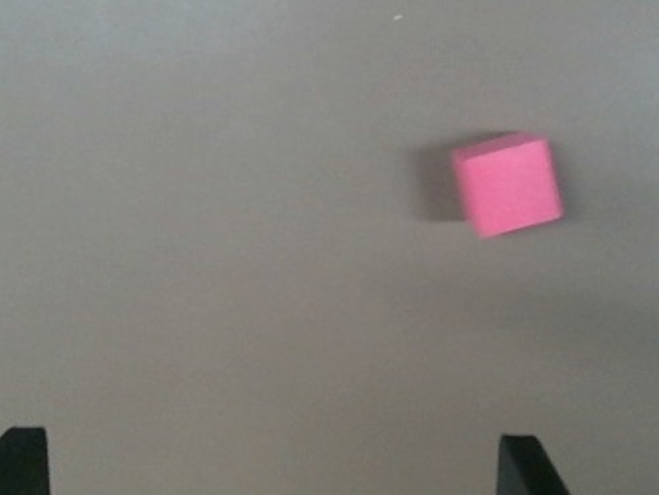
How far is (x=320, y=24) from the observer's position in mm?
579

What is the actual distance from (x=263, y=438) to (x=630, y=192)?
362 mm

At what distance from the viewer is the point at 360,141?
59.9 centimetres

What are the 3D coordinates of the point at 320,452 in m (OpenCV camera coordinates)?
(-0.008, 0.172, 0.660)

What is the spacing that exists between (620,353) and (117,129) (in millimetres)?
446

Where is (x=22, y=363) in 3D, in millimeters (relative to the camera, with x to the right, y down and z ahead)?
(-258, 97, 648)

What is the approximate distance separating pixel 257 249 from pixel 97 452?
0.227 m

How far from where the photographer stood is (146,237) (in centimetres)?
62.0

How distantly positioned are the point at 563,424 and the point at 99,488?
0.398 m

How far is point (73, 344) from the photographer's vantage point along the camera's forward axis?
64.3 centimetres

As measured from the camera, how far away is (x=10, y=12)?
1.905 ft

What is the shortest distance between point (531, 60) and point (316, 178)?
19.0 cm

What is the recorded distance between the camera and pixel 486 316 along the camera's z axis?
2.068 ft

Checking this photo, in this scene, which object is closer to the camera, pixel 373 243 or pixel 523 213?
pixel 523 213

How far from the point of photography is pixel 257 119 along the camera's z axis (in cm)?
59.7

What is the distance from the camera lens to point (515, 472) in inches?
5.68

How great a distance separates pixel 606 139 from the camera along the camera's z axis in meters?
0.595

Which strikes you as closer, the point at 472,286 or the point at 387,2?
the point at 387,2

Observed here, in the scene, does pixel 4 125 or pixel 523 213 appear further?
pixel 4 125

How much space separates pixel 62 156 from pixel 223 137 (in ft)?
0.433

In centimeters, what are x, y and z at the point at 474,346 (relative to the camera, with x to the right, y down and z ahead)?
(11.9, 8.0, 63.6)
